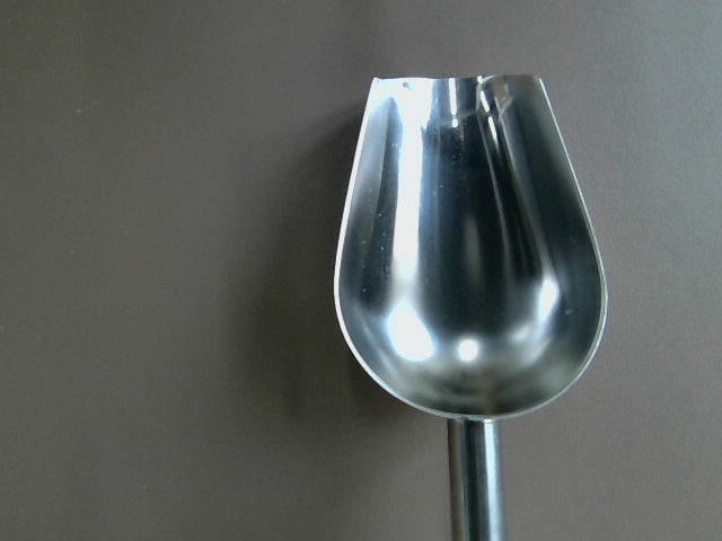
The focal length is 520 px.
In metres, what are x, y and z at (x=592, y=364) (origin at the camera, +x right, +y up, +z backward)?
(0.098, -0.041, -0.221)

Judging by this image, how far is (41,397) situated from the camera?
0.768ft

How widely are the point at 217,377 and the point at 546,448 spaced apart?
145 mm

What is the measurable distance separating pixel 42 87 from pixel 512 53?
21.9cm

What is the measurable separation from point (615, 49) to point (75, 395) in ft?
0.939

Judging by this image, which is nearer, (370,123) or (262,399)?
(370,123)

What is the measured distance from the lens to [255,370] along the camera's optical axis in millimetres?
230

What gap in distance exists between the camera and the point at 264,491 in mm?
225

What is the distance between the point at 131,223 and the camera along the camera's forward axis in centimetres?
23.8

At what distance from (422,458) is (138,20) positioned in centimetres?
23.8

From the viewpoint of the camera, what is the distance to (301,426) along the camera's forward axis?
0.227 metres

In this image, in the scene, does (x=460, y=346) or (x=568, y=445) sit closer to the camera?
(x=460, y=346)

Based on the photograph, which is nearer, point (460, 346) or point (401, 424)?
point (460, 346)

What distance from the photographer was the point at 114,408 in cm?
23.2

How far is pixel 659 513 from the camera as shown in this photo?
8.50 inches

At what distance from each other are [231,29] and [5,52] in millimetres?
110

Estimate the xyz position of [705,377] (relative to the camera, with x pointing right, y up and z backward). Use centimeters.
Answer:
(14.5, -4.6, -21.9)

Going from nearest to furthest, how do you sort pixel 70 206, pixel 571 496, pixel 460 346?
pixel 460 346 → pixel 571 496 → pixel 70 206

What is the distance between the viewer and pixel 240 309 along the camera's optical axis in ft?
0.761

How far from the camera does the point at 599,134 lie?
229mm

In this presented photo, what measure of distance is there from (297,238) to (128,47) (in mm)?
121

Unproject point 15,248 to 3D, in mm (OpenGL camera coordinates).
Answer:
(-160, 9, -240)

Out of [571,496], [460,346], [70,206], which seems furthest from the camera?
[70,206]
